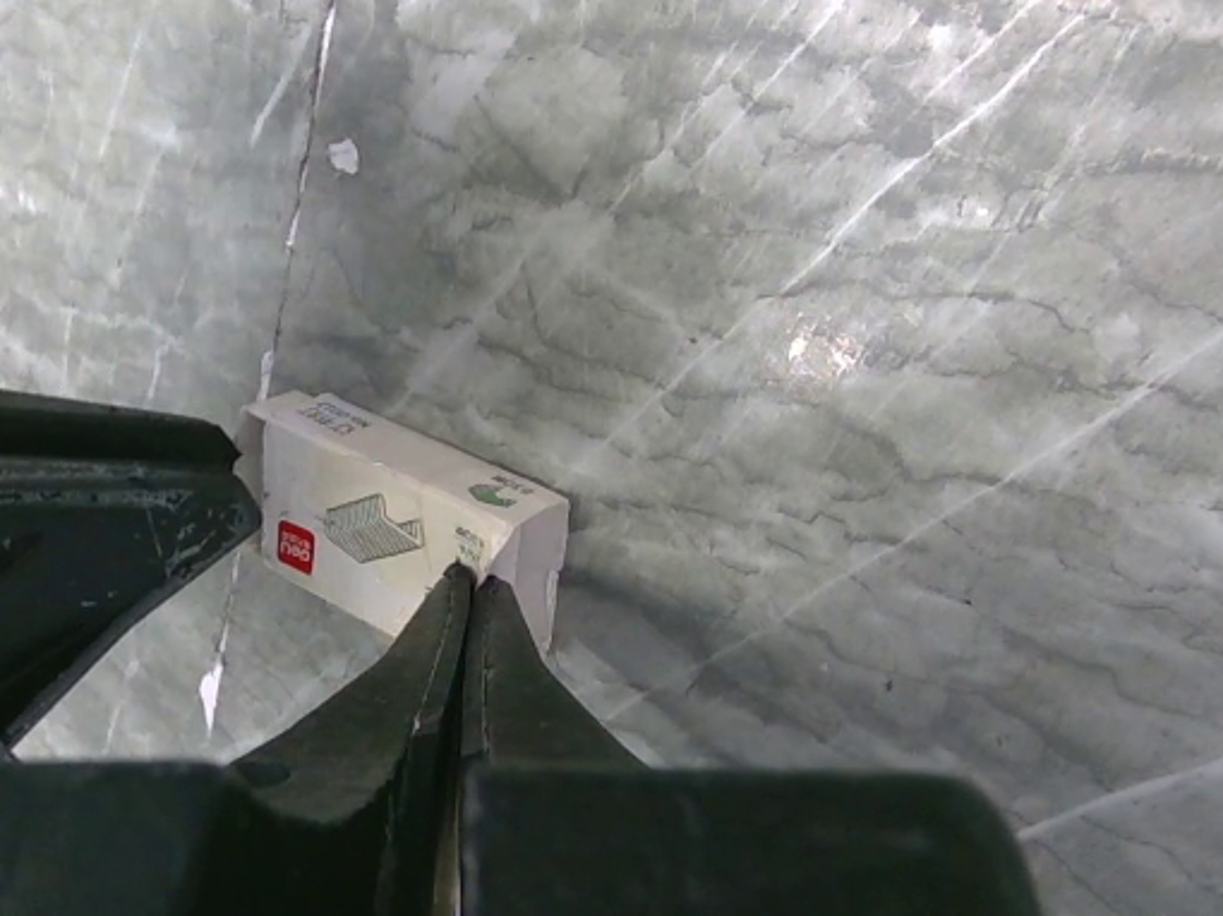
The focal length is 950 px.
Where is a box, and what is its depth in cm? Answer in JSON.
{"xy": [387, 523], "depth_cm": 15.2}
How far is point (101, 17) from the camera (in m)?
0.181
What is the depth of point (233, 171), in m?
0.172
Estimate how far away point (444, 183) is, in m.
0.144
